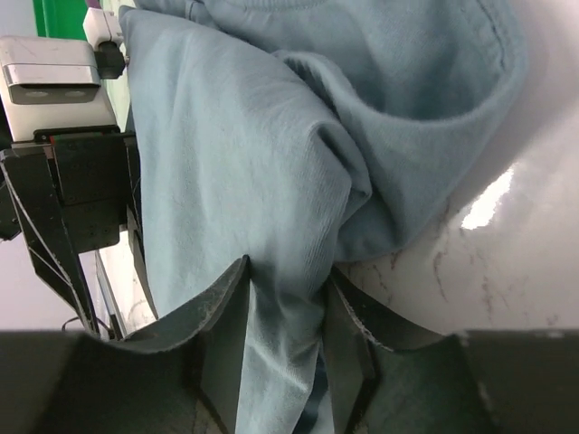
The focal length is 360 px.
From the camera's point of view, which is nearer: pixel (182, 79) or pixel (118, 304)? pixel (182, 79)
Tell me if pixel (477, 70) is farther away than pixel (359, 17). no
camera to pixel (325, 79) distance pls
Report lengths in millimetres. 118 millimetres
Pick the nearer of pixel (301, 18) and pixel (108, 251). pixel (301, 18)
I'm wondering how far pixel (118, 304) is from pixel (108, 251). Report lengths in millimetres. 105 millimetres
